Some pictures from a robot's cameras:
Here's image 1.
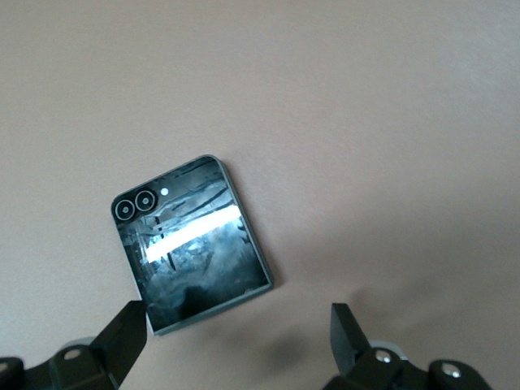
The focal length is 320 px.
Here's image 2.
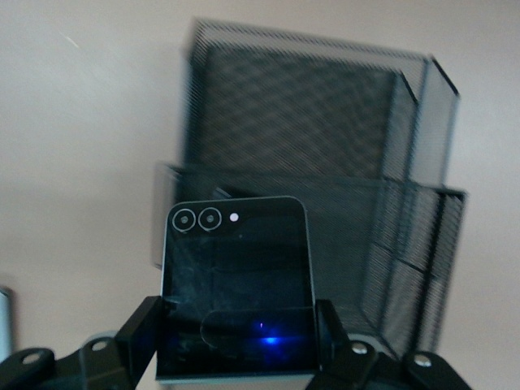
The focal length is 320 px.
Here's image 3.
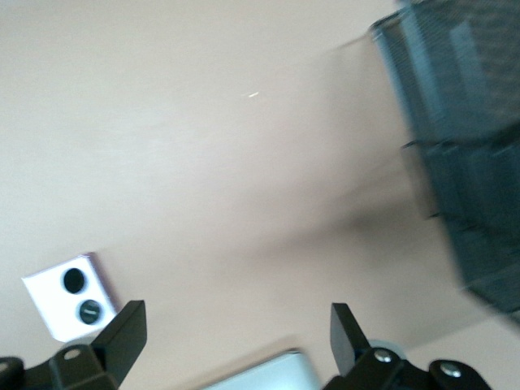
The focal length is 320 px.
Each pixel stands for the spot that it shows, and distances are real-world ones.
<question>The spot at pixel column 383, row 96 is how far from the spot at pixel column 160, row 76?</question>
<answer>That's roughly 248mm.</answer>
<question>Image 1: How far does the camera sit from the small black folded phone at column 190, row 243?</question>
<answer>Looks like 175mm.</answer>
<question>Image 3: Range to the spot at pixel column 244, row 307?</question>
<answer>Roughly 377mm.</answer>
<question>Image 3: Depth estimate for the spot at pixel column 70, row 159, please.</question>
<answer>That's 350mm.</answer>
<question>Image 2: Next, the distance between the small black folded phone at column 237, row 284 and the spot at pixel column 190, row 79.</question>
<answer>It comes to 207mm.</answer>
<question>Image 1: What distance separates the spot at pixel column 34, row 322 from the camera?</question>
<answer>202mm or so.</answer>
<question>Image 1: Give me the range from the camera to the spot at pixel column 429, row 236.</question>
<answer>Looks like 174mm.</answer>
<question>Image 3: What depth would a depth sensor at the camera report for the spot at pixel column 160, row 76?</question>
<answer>Its depth is about 341mm.</answer>
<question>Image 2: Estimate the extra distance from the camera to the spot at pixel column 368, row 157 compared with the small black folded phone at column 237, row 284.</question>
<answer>by 262mm</answer>
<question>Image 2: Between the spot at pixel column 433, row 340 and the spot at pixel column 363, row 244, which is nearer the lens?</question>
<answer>the spot at pixel column 433, row 340</answer>
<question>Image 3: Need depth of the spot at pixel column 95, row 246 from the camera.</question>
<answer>That's 364mm.</answer>
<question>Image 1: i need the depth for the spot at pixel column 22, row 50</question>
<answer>226mm, roughly.</answer>
